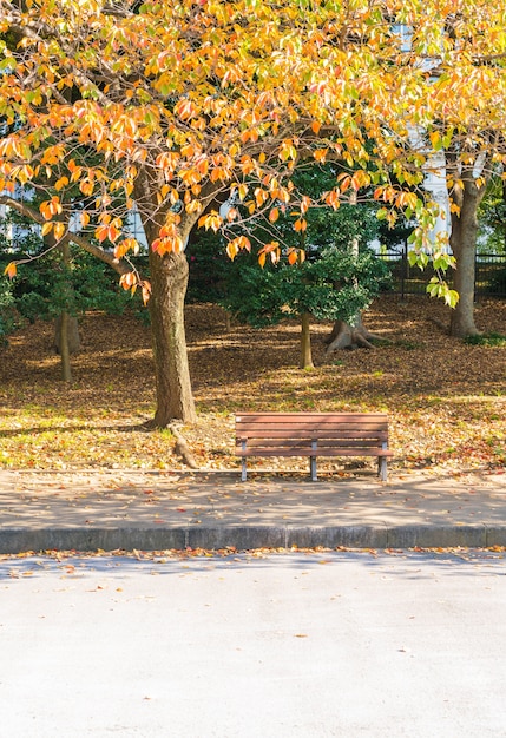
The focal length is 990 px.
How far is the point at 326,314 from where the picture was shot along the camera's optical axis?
2073 centimetres

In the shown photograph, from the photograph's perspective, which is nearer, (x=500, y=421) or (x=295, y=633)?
(x=295, y=633)

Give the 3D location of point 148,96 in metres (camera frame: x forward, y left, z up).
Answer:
(11.84, 1.25, 3.26)

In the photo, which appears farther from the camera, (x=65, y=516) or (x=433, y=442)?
(x=433, y=442)

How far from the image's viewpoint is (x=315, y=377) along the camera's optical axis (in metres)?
20.6

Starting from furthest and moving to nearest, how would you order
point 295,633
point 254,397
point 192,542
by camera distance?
1. point 254,397
2. point 192,542
3. point 295,633

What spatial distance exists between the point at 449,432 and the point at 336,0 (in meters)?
7.11

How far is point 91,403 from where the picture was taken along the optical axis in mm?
18938

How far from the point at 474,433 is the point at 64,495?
7118mm

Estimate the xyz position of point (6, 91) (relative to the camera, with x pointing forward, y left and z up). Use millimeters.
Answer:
(11352, 2818, 3175)

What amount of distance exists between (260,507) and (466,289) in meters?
14.6

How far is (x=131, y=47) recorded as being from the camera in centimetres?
1169

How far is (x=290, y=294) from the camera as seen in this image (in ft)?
67.1

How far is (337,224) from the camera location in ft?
68.0

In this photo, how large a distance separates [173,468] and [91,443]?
6.56ft

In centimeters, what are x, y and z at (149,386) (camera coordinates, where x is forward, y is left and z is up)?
(2070, 216, -36)

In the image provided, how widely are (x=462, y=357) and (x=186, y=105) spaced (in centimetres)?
1428

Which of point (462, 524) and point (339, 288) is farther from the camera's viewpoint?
point (339, 288)

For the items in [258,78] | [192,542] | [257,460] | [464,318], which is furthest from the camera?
[464,318]

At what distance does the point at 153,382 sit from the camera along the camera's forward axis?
2095 centimetres

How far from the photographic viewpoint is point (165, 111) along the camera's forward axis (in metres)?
11.2

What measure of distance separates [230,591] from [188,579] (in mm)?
560

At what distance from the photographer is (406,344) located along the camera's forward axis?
76.2ft
